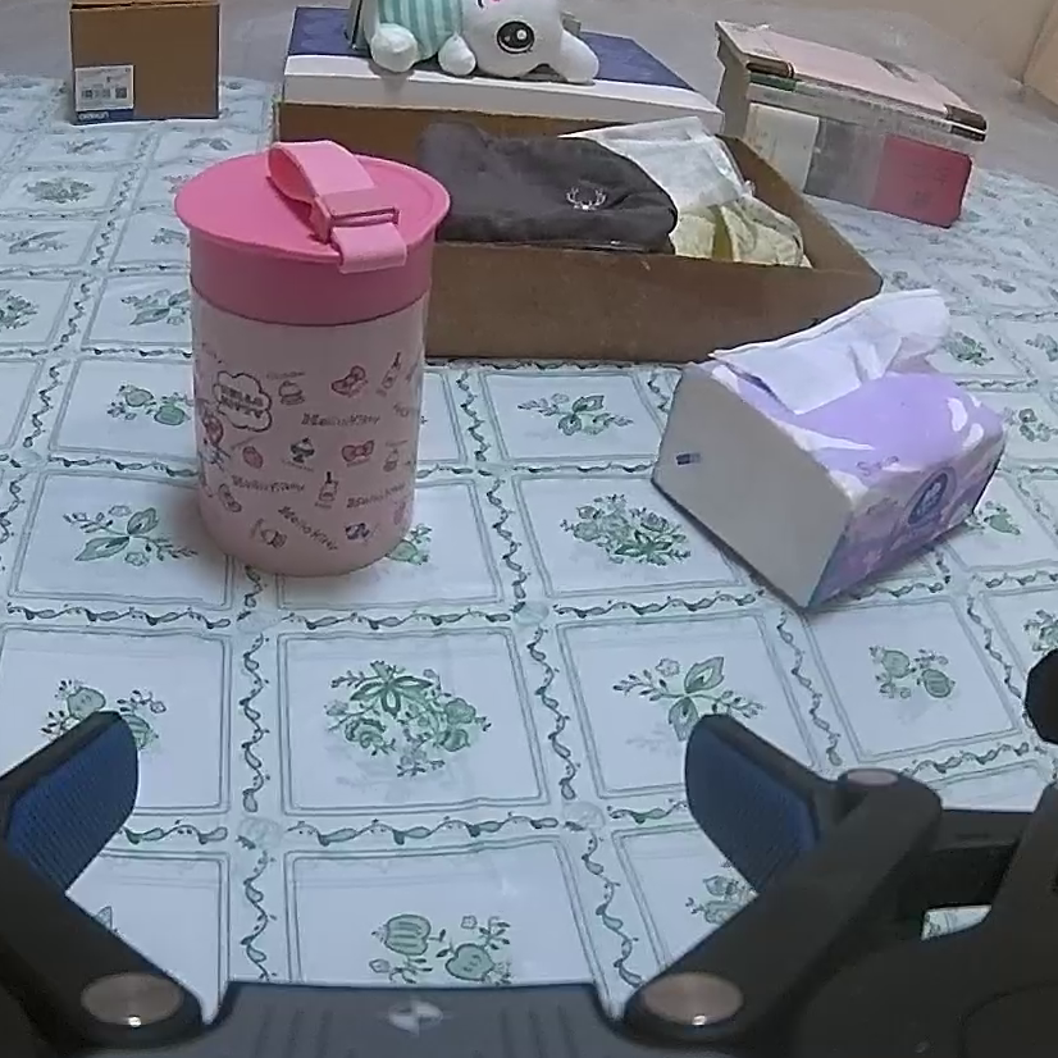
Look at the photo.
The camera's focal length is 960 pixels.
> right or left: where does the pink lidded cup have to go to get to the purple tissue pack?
Right.
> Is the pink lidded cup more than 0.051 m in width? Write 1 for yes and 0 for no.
1
